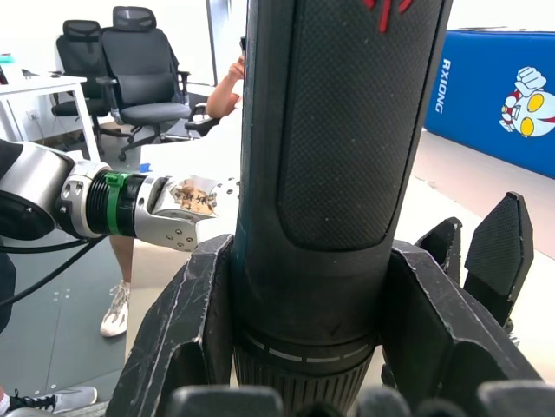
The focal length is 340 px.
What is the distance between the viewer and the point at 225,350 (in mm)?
72

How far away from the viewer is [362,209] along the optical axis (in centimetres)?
6.2

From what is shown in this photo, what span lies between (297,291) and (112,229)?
10.17 inches

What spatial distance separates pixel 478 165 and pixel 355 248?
55.2cm

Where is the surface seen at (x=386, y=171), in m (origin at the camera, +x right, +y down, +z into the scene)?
(0.019, -0.006, 0.060)

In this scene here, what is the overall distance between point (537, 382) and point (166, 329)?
0.060 metres

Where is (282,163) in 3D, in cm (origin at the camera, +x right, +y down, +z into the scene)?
(0.1, -0.8, 5.9)

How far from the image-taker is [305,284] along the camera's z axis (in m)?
0.067

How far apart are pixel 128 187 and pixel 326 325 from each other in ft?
0.811

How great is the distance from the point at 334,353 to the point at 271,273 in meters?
0.024

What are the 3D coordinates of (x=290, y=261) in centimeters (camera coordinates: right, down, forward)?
(0.3, 1.0, 6.5)

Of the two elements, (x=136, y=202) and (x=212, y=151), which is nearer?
(x=136, y=202)

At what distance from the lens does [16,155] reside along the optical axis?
0.850ft

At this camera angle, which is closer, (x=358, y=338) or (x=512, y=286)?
(x=358, y=338)

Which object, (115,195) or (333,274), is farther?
(115,195)

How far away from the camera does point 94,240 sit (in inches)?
11.82

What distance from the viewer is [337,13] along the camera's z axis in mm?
52

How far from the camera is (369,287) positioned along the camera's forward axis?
0.232 ft

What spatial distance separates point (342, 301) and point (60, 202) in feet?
0.908

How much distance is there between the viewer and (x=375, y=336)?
8.0cm

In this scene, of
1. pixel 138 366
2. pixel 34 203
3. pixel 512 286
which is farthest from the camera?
pixel 34 203

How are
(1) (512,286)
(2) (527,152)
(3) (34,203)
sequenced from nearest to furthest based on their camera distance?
(1) (512,286) < (3) (34,203) < (2) (527,152)

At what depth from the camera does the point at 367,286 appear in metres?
0.070
